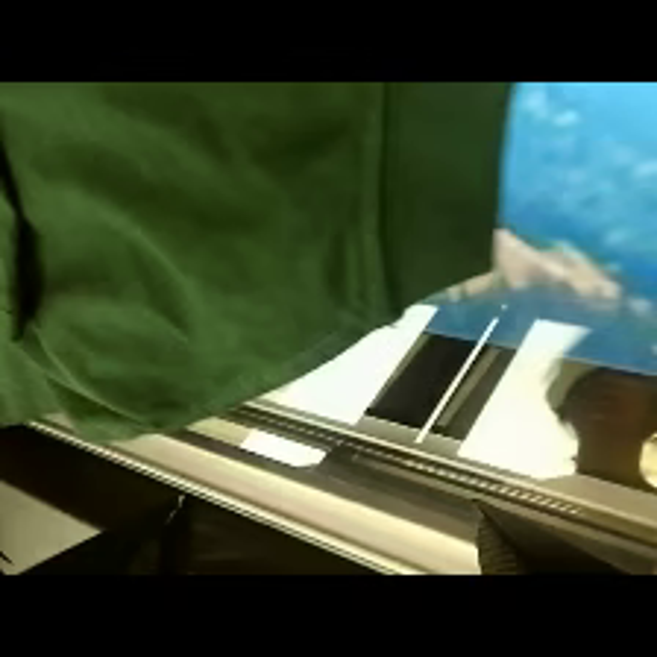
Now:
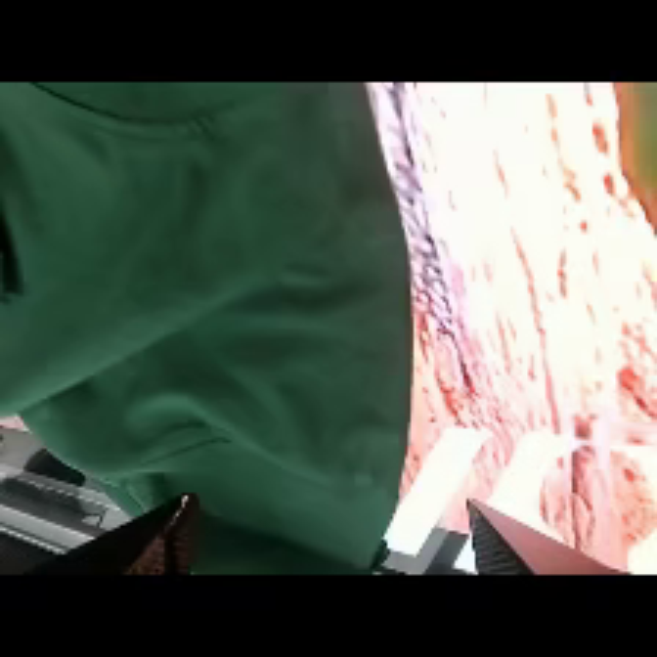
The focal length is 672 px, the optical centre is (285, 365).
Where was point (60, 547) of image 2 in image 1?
[56, 429]
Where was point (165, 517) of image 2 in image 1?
on the gripper
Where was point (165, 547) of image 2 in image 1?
on the gripper
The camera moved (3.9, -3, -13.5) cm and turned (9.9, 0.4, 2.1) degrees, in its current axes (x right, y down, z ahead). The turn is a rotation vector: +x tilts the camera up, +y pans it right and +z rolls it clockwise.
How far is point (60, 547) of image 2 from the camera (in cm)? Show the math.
Same point in image 1: (56, 429)
Lens distortion: small
With the camera's turn undone = (56, 429) rotated by (-9.9, -0.4, -2.1) degrees = (48, 559)
Shift in x = 48 - 60 = -12 px
Pixels from centre = 48 - 285 = -237 px
Depth = (focal length * move right - pixels from centre * move ahead) / shift = (672 * 3.9 - (-237) * (-13.5)) / (-12) = (2620.8 - 3199.5) / (-12) = -578.7 / (-12) = 48.2 cm
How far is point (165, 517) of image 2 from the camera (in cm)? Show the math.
Same point in image 1: it moves with the camera, so can't triangulate
Depth ~ 14.6 cm
